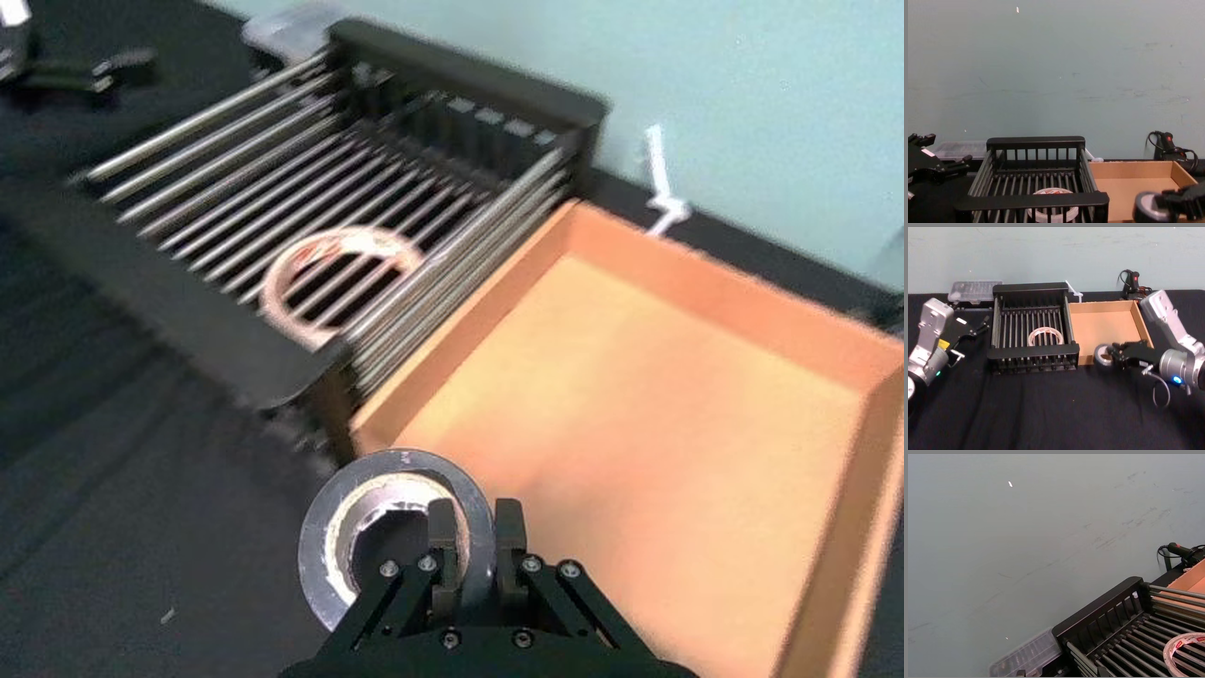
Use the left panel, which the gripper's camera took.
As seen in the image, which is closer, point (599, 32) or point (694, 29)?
point (694, 29)

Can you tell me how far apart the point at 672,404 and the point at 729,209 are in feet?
0.598

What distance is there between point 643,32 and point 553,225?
15.4 cm

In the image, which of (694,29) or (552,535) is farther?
(694,29)

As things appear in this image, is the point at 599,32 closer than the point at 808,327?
No

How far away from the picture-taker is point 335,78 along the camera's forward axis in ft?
1.329

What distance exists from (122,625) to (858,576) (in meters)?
0.288

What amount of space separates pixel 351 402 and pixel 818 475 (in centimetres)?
22.6

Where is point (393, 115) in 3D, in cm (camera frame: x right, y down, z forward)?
(-4.9, -18.2, 43.4)

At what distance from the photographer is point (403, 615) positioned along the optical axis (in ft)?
0.467

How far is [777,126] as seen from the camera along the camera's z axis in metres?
0.342

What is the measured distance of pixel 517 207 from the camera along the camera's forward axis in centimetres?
30.2

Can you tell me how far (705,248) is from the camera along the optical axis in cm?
37.2

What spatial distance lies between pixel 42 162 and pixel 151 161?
15.1 centimetres

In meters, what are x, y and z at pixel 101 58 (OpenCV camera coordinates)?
(-0.361, -0.294, 0.561)

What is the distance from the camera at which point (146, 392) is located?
0.301 meters

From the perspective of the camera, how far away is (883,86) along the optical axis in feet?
0.977

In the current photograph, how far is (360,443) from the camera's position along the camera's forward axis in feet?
0.816

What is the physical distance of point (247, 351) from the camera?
0.206 meters

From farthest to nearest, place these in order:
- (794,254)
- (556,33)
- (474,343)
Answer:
(556,33) > (794,254) > (474,343)

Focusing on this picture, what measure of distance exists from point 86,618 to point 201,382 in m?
0.121

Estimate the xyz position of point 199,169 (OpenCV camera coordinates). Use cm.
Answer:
(-16.3, -11.3, 35.1)

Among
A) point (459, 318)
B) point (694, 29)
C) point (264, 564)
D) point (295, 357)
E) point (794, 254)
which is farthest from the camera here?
point (794, 254)
